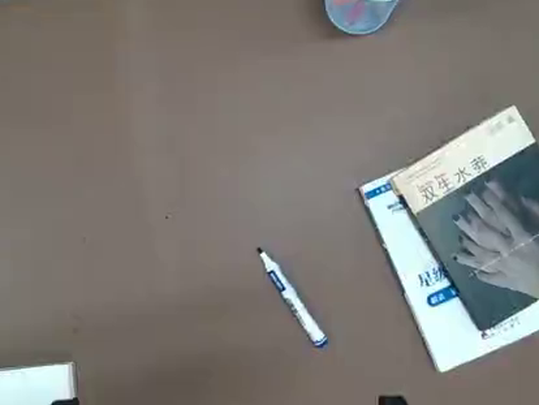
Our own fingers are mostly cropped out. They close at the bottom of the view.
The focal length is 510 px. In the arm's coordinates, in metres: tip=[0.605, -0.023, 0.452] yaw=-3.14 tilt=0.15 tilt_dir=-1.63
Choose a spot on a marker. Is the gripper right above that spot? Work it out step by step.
Marker: at (288, 292)
Spot straight below the gripper: (253, 283)
Gap right in the picture ≈ 0.040 m
Gap up in the picture ≈ -0.010 m
Picture right, in the arm's axes = (cos(yaw), sin(yaw)) = (cos(-3.14), sin(-3.14)) = (-1.000, -0.002)
Picture up, in the arm's axes = (-sin(yaw), cos(yaw)) = (0.002, -1.000)
Move = gap right · picture right + gap up · picture up = 0.040 · (-1.000, -0.002) + (-0.010) · (0.002, -1.000) = (-0.040, 0.010) m
Goal = tip + move = (0.605, -0.023) + (-0.040, 0.010) = (0.565, -0.013) m
Distance to move = √((-0.040)² + 0.010²) = 0.041 m
Lined up (within 0.02 m)? 0.041 ≥ 0.02, so no
